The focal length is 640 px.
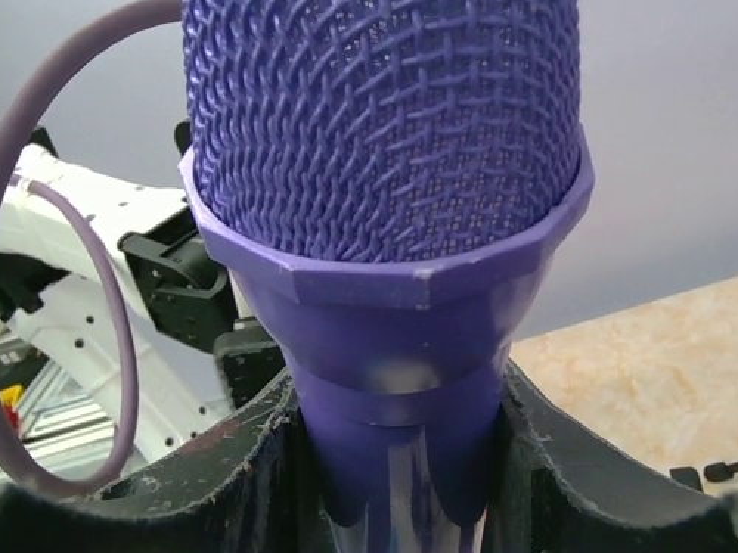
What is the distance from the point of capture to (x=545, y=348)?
29.50 inches

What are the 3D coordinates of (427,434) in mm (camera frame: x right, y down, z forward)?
(9, 23, 94)

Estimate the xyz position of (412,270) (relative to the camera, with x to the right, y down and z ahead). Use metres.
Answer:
(0.005, -0.001, 0.069)

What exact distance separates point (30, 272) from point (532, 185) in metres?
0.472

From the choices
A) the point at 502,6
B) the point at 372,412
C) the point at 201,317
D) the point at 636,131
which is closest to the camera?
the point at 502,6

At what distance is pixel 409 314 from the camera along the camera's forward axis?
0.241 ft

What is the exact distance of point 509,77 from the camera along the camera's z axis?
0.065 m

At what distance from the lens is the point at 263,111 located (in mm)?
68

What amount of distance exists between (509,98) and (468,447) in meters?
0.058

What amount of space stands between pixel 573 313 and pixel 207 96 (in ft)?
2.656

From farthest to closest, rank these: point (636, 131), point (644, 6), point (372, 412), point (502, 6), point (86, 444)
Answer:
1. point (86, 444)
2. point (636, 131)
3. point (644, 6)
4. point (372, 412)
5. point (502, 6)

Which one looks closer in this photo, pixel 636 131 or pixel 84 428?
pixel 636 131

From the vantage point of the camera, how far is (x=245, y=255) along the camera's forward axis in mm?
77

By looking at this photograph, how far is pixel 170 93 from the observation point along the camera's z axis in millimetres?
696

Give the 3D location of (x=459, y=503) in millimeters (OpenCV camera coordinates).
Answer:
(16, 39, 109)

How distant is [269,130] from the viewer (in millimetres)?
69

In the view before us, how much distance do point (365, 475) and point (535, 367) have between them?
0.659 m

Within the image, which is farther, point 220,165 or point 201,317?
point 201,317

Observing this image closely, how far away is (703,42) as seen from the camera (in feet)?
2.162

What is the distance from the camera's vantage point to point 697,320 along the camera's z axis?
69.3 cm

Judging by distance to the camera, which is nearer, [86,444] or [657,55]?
[657,55]

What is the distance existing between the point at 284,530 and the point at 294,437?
0.047 ft

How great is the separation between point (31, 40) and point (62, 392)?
59.2 cm
